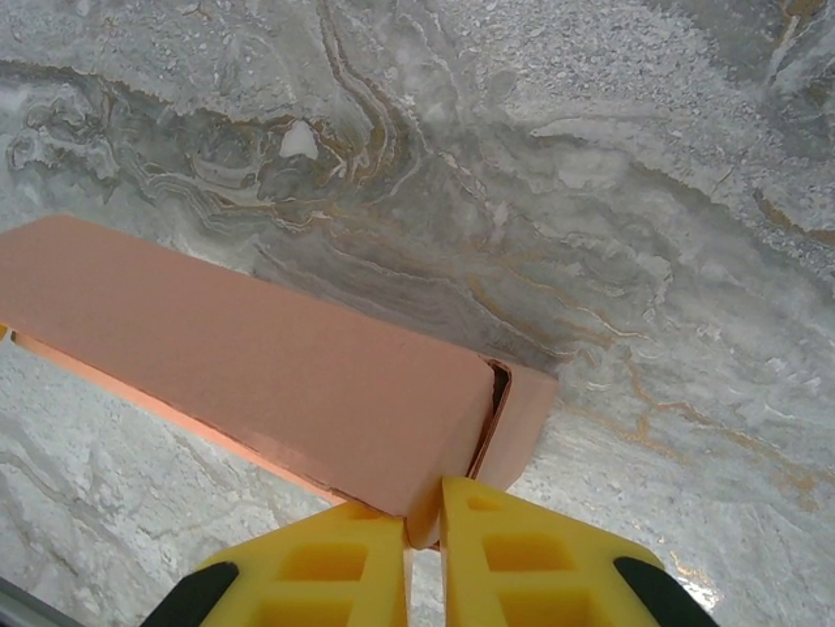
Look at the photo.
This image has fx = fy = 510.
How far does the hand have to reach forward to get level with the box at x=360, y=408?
0.8 cm ahead.
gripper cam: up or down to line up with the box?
It's up.
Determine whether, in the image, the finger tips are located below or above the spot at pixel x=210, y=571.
In the image, the finger tips are above the spot at pixel x=210, y=571.
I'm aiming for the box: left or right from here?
The answer is left.
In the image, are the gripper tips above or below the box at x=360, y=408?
The gripper tips appear below the box at x=360, y=408 in the image.
